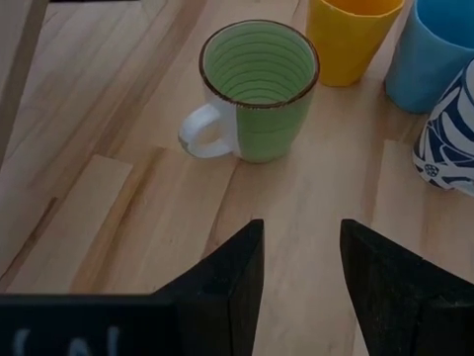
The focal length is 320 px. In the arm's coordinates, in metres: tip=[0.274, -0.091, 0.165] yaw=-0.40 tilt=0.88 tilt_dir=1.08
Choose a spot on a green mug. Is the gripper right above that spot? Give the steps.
Green mug: at (257, 90)
Where the gripper would land: (267, 310)
Offset right in the picture ~ -0.018 m
Offset up in the picture ~ 0.174 m
Picture right, in the arm's axes = (cos(yaw), sin(yaw)) = (cos(-0.40), sin(-0.40)) = (0.921, -0.389)
Picture up, in the arm's axes = (-sin(yaw), cos(yaw)) = (0.389, 0.921)
Move = offset right * picture right + offset up * picture up = -0.018 * (0.921, -0.389) + 0.174 * (0.389, 0.921) = (0.051, 0.167) m
Target = tip + move = (0.274, -0.091) + (0.051, 0.167) = (0.325, 0.076) m
Length of the move = sqrt(0.051**2 + 0.167**2) = 0.175 m
Lined up (within 0.02 m)? 0.175 >= 0.02, so no
